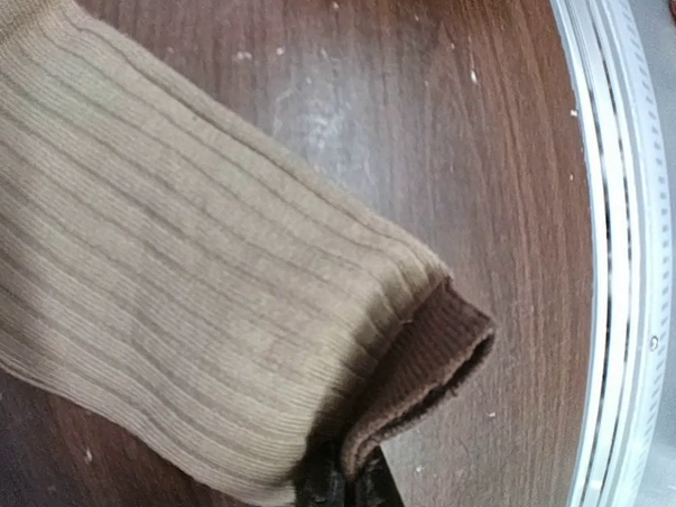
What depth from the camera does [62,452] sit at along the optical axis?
66 millimetres

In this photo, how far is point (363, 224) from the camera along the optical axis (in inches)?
3.73

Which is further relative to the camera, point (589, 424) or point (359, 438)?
point (589, 424)

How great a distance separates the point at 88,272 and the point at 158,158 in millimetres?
29

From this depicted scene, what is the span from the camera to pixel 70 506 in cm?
6.5

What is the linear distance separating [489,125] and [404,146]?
0.039 metres

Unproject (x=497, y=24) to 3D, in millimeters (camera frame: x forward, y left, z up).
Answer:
(123, -63, 92)

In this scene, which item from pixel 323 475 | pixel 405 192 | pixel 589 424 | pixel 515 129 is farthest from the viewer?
pixel 589 424

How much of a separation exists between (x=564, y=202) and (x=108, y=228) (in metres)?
0.160

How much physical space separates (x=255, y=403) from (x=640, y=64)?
12.12 inches

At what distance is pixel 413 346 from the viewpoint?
0.087m

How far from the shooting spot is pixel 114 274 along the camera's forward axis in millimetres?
71

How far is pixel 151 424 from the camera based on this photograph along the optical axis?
75 millimetres

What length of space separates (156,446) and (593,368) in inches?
7.53

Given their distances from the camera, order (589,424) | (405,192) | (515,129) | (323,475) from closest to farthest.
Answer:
(323,475)
(405,192)
(515,129)
(589,424)

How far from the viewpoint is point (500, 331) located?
0.400 ft

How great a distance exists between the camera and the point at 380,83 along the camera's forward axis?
10.0 centimetres

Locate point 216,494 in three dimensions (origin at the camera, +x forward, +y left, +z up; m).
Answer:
(0.082, 0.032, -0.063)

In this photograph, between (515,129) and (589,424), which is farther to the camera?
(589,424)

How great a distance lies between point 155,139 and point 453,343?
0.263ft

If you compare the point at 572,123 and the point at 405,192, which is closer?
the point at 405,192

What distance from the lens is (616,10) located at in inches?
6.89

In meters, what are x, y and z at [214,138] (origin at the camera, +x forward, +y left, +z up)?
(0.081, 0.028, 0.026)
